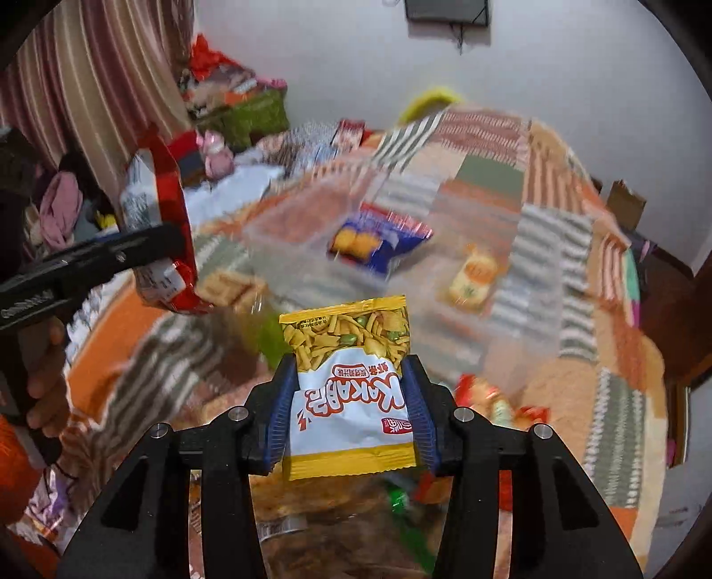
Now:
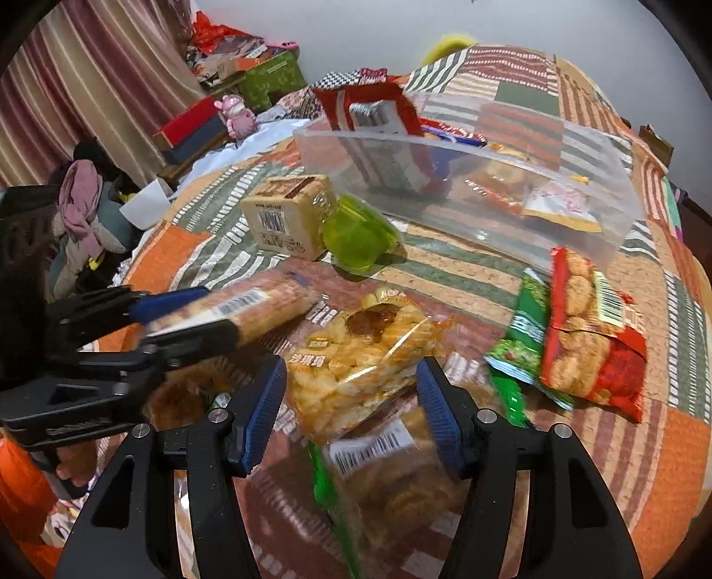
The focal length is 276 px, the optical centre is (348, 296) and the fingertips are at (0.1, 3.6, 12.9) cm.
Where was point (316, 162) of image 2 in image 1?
[264, 249]
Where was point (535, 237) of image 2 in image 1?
[457, 350]
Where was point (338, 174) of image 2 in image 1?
[282, 267]
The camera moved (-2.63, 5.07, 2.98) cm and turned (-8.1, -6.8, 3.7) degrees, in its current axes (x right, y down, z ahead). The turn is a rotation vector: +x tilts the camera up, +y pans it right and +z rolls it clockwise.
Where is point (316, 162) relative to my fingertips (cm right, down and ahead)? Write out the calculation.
In image 1: (264, 249)
Lens distortion: too large to triangulate
Depth ≈ 22.1 cm
Right of the camera ≈ -2.8 cm
Down from the camera ≈ -11.7 cm
From the fingertips = (right, down, depth) − fingertips = (-2.8, -11.7, 22.1) − (0.1, 3.6, 12.9) = (-2.9, -15.3, 9.2) cm
If I closed now, would that point be between the fingertips? no
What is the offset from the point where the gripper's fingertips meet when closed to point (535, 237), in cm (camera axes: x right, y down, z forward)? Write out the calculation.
In image 1: (457, 350)
Lens distortion: too large to triangulate
Depth ≈ 15.2 cm
Right of the camera ≈ 12.7 cm
Down from the camera ≈ -4.0 cm
From the fingertips = (right, down, depth) − fingertips = (12.7, -4.0, 15.2) − (0.1, 3.6, 12.9) = (12.6, -7.6, 2.3) cm
If I closed now, would that point be between the fingertips? no
